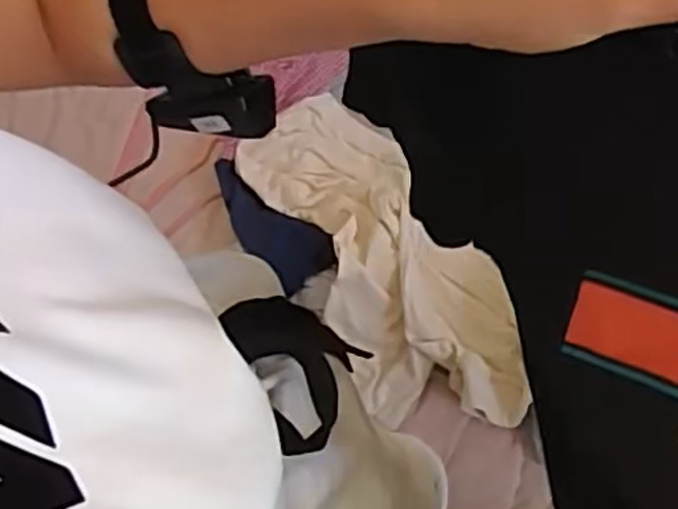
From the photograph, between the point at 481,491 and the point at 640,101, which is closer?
the point at 640,101

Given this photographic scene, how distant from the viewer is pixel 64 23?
0.407 meters

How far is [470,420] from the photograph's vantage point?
0.933m

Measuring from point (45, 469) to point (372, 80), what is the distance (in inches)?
14.76

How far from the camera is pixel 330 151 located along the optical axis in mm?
1037

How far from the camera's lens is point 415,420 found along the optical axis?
3.058ft

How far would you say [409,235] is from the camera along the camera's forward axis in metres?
0.979

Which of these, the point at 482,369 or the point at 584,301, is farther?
the point at 482,369

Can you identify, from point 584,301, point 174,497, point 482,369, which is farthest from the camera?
point 482,369

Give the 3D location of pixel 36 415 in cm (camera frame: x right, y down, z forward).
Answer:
(-10.7, 5.7, 29.0)

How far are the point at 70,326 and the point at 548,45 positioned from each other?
224 millimetres

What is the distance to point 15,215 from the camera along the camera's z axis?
33.8 cm

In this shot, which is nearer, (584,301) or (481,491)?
(584,301)

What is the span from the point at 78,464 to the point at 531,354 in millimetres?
364

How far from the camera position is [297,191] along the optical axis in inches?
39.53

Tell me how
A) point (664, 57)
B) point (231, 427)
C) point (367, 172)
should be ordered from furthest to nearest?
point (367, 172)
point (664, 57)
point (231, 427)

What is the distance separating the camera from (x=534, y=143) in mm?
556

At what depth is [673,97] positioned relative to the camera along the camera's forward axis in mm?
495

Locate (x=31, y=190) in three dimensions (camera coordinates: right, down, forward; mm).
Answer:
(-129, -27, 349)

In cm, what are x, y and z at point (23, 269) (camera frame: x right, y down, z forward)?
(-12.7, 0.6, 33.2)

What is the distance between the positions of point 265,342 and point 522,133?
0.249 meters

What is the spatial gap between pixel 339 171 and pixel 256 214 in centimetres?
11.8

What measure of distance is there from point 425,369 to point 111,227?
2.065 ft
